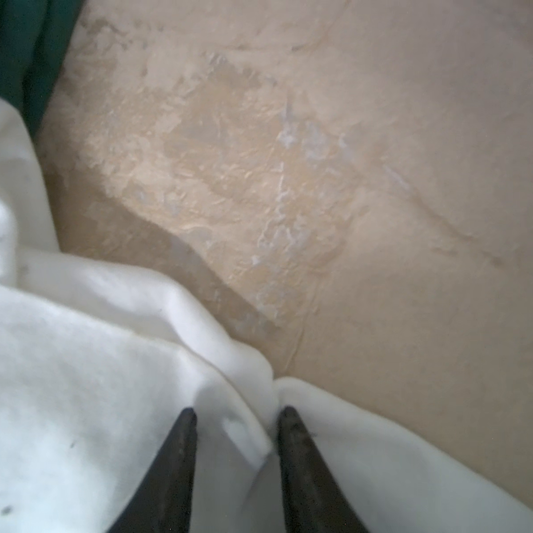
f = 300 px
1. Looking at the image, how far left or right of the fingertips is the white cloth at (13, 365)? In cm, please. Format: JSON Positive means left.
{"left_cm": 6.0}
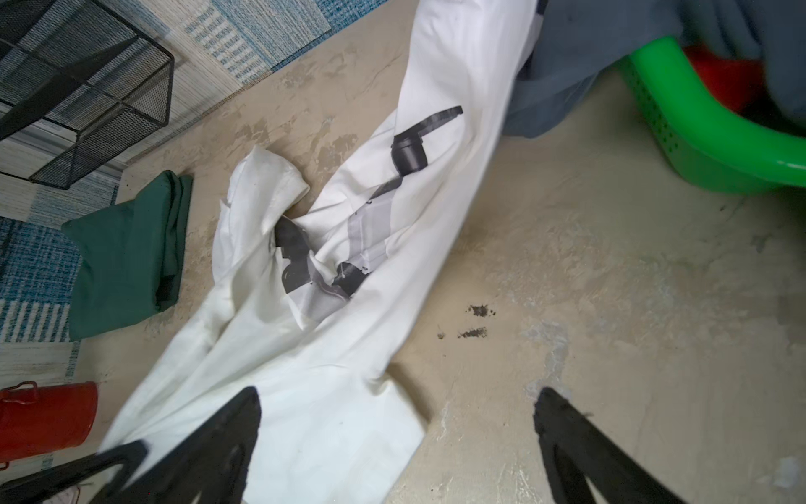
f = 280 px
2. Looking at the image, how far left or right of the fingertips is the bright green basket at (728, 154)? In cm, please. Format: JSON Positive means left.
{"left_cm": -14.2}
